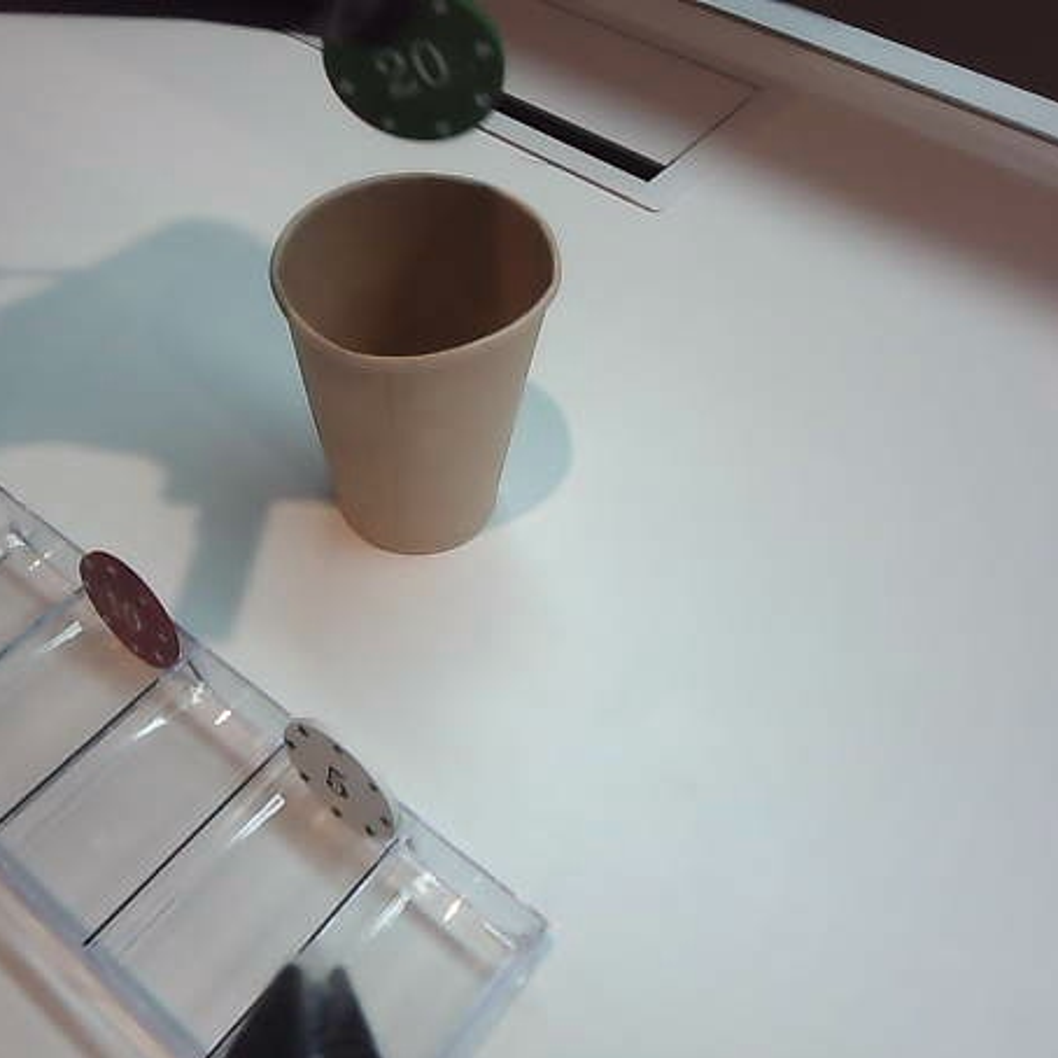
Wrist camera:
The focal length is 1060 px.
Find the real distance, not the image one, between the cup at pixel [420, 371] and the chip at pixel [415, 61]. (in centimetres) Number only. 7
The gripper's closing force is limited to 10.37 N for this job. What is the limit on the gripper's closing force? 10.37 N
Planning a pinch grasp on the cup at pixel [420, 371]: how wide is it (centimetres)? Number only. 7
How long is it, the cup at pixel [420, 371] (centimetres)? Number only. 11
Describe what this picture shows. A paper cup stands on a pale table, with a numbered chip held above it and a clear divided tray holding two more chips nearby.
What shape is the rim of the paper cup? The rim is roughly round, though a little bent out of a perfect circle.
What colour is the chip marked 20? The chip marked 20 is dark green.
